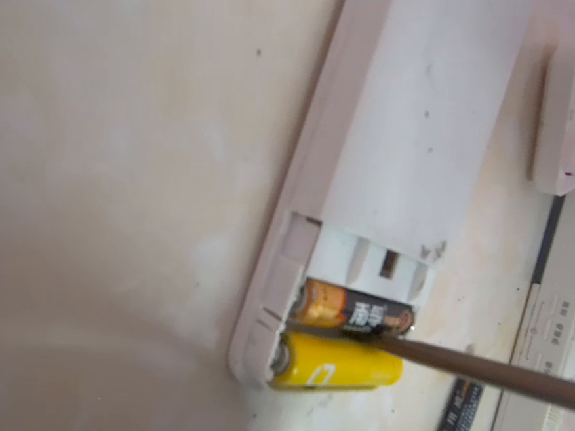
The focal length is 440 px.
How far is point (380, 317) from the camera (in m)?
0.10
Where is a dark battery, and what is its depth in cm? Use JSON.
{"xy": [329, 304], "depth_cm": 9.0}
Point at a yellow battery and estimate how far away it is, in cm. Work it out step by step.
Location: (316, 362)
Endpoints: (335, 387), (339, 340)
Apparent span = √((339 - 335)² + (387 - 340)²) = 47 px
Real span ≈ 1.0 cm
Distance from the camera = focal length × real span / apparent span = 440 × 1.0 / 47 = 9.4 cm
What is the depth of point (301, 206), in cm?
8.8
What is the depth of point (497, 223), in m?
0.17
